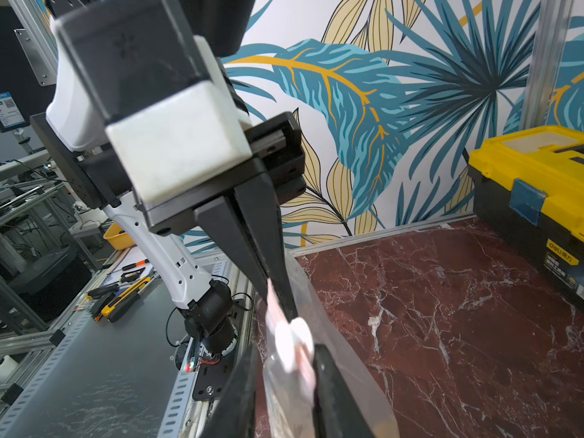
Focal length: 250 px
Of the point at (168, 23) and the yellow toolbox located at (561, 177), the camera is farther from the yellow toolbox located at (561, 177).
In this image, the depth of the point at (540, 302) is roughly 45 cm.
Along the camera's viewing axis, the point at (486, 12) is 52 cm out.
